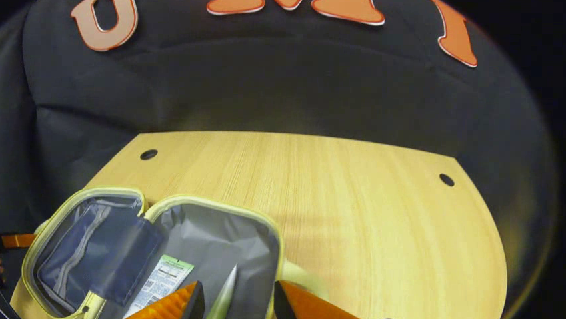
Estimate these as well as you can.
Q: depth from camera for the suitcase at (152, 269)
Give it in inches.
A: 8.7 inches
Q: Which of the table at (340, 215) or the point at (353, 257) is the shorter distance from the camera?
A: the point at (353, 257)
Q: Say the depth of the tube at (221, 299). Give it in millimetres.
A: 211 millimetres
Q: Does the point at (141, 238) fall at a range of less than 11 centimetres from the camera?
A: no
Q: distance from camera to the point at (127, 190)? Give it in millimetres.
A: 291 millimetres
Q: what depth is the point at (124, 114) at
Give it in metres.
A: 0.535 metres
